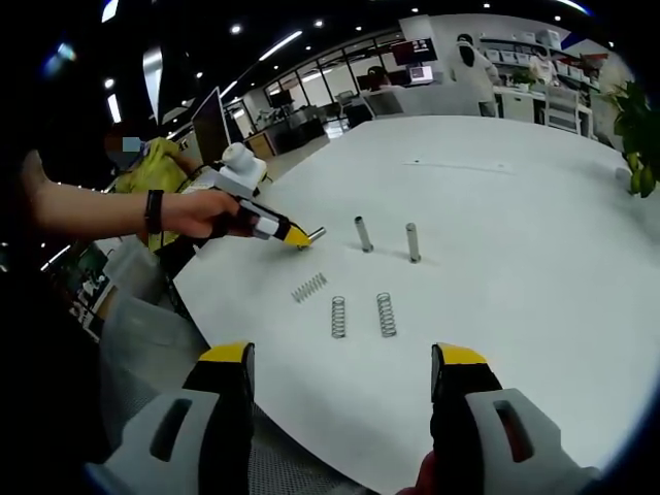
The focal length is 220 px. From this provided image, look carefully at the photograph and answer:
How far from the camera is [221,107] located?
1.431 feet

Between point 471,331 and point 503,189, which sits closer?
point 471,331

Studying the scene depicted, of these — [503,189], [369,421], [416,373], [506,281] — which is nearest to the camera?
[369,421]

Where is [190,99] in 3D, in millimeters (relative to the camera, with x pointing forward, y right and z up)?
(3488, -3733, 3824)

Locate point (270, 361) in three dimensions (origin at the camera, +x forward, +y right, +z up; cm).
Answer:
(24.2, -8.6, -13.8)

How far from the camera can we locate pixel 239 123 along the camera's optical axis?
15.479 ft

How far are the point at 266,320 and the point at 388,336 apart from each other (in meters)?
0.175

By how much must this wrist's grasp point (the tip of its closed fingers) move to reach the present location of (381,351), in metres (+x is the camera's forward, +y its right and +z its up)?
(0.087, 0.040, -0.043)

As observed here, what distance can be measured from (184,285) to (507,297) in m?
0.653

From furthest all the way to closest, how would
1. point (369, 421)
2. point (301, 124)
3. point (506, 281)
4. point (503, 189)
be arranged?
point (301, 124) > point (503, 189) > point (506, 281) > point (369, 421)

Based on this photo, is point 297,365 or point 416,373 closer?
point 416,373

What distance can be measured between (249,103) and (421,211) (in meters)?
6.393

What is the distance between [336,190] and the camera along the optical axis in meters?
0.518

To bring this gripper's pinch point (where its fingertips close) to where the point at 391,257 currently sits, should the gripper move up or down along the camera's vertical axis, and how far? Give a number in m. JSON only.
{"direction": "up", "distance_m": 0.054}

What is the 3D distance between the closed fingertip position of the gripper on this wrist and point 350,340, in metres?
0.115

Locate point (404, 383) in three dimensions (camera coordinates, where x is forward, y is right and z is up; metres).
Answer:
(0.179, 0.064, -0.128)

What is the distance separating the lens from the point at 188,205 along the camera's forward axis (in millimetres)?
246

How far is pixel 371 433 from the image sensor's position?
15.0 cm

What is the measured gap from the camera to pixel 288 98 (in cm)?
408.3

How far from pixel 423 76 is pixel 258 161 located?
3318mm

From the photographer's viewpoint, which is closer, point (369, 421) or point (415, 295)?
point (369, 421)

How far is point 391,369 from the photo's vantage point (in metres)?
0.193

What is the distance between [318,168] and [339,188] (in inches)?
8.59

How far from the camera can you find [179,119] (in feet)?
12.685

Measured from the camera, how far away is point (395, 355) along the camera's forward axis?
0.204 metres

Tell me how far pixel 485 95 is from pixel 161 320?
279.7 centimetres

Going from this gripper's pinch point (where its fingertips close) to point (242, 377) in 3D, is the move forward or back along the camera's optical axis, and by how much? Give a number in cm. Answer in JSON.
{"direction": "back", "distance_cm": 6.2}
